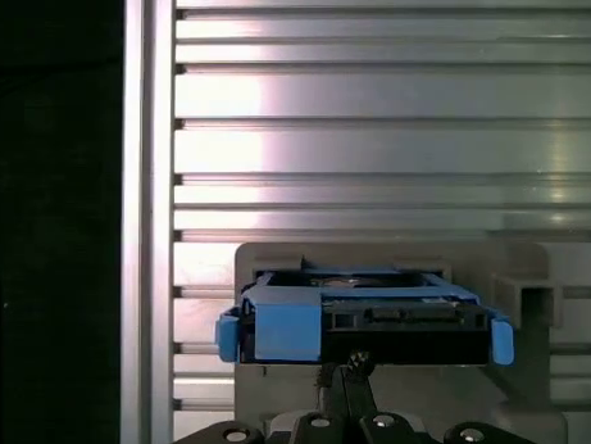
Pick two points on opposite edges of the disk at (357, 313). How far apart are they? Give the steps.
Physical size ≈ 11.4 cm
Opposite edges: (222, 313), (503, 315)
Size in the image = sqrt((503 - 222)^2 + (315 - 313)^2) = 281 px
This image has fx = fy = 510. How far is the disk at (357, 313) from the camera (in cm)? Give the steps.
Distance from the camera = focal length * physical size / size in the image = 510 * 11.4 / 281 = 20.7 cm
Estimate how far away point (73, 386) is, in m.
1.163
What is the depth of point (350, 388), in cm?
14.6
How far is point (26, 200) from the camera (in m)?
1.179
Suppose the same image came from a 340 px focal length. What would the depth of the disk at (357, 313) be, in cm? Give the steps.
Distance from the camera = focal length * physical size / size in the image = 340 * 11.4 / 281 = 13.8 cm
